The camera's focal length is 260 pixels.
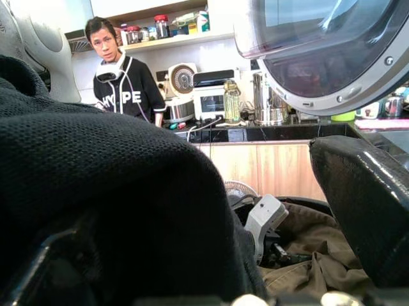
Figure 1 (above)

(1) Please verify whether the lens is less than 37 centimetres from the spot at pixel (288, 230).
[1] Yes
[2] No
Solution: 2
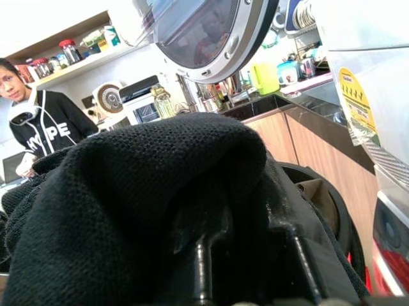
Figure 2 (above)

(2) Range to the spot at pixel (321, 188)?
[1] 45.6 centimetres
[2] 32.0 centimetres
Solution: 2
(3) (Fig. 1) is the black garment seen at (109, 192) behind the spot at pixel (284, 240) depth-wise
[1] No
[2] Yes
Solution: 1
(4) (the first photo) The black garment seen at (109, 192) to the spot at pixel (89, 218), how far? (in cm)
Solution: 0.9 centimetres.
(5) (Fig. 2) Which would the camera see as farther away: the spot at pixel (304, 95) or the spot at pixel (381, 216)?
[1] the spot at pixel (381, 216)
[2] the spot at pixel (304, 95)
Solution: 2
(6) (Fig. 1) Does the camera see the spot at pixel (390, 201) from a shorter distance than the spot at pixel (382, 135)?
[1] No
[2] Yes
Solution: 2
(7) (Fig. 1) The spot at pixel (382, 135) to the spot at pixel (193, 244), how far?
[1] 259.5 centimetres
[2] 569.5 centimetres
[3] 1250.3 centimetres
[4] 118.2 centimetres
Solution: 4
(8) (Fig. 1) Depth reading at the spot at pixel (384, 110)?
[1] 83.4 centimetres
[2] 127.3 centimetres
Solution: 2
